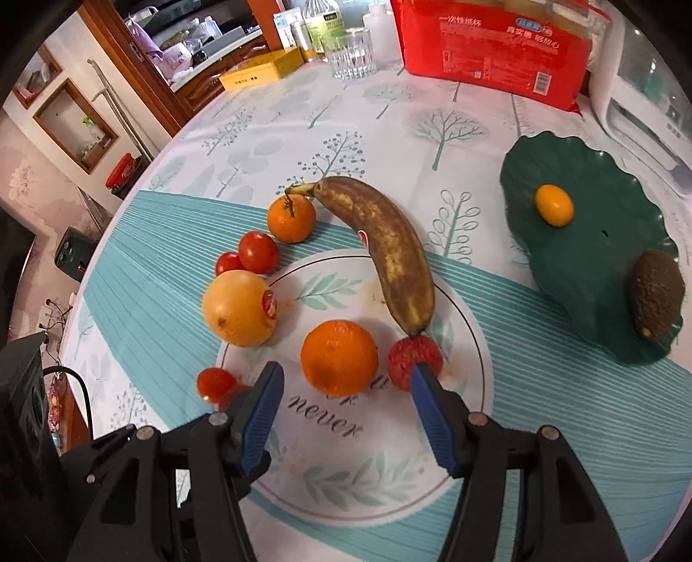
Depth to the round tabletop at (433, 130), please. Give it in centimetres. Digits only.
23.7
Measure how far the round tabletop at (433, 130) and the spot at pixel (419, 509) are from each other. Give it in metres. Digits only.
0.344
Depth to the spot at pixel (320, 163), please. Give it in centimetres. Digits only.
24.9
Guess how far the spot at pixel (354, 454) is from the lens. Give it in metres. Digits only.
0.150
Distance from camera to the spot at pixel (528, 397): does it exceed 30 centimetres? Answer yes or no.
No.
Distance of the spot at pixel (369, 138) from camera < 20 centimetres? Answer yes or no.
No.
